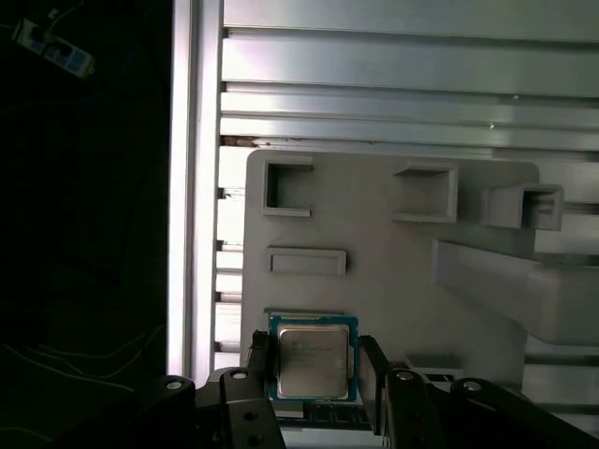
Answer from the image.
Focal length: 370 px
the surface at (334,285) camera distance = 278 mm
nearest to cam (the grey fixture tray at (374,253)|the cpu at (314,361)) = The cpu
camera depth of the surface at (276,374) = 156 mm
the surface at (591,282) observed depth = 137 mm
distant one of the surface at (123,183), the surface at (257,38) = The surface at (123,183)
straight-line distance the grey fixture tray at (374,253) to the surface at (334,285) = 39 mm
